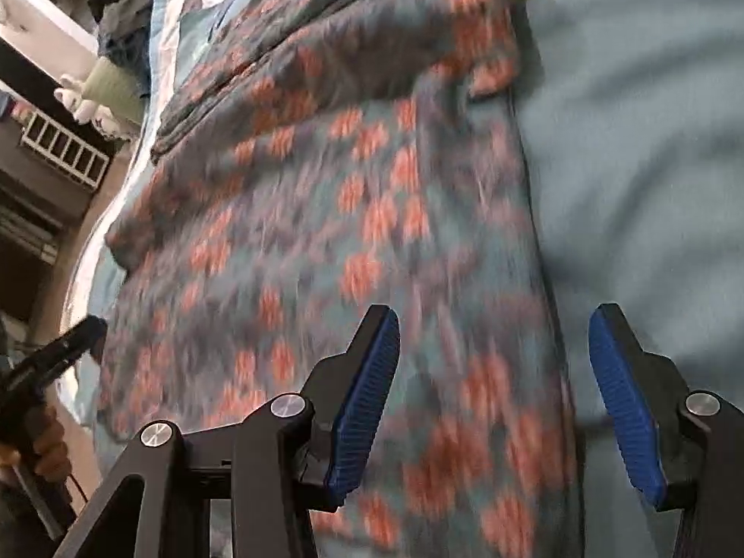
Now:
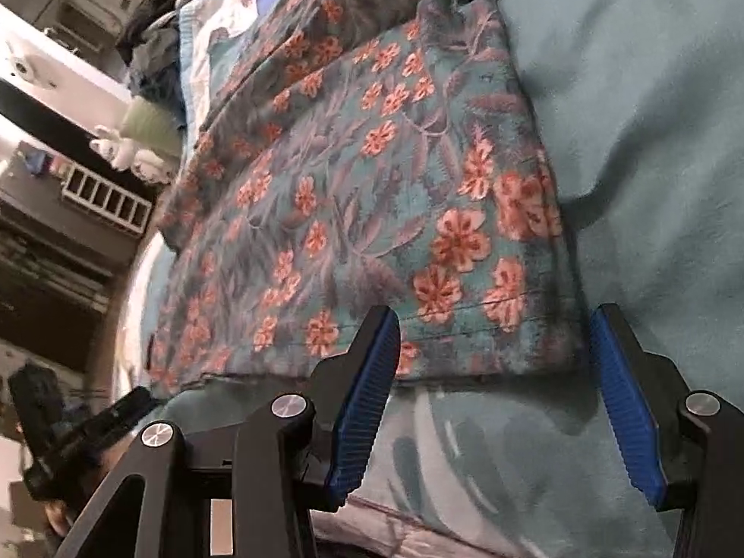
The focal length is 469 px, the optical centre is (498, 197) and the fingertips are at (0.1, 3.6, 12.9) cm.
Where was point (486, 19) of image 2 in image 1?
[503, 147]
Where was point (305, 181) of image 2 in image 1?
[271, 287]
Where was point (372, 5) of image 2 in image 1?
[357, 63]
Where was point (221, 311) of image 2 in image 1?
[175, 378]
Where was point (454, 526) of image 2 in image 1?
out of view
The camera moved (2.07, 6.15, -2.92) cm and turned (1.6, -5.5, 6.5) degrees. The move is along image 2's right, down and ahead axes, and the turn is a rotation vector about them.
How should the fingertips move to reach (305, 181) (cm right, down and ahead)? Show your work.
Match in image 1: (271, 287)
Lens distortion: too large to triangulate
Depth by eye ≈ 22.2 cm
Right of the camera ≈ -9.7 cm
Down from the camera ≈ -0.8 cm
Offset = (right, down, depth) − fingertips = (-9.7, -0.8, 22.2) − (0.1, 3.6, 12.9) = (-9.8, -4.4, 9.3) cm
Would the fingertips close on that exact spot? no
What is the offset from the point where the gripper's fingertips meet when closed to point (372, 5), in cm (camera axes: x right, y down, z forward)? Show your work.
Match in image 1: (357, 63)
Lens distortion: too large to triangulate
Depth by eye ≈ 24.8 cm
Right of the camera ≈ -7.3 cm
Down from the camera ≈ -11.1 cm
Offset = (right, down, depth) − fingertips = (-7.3, -11.1, 24.8) − (0.1, 3.6, 12.9) = (-7.4, -14.7, 11.9) cm
Would the fingertips close on that exact spot? no
